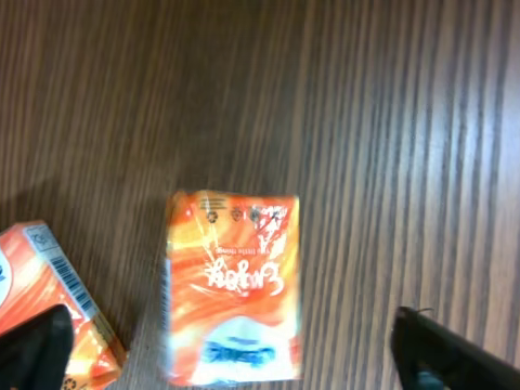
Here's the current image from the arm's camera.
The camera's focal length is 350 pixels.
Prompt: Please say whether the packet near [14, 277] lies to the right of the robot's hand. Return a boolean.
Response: false

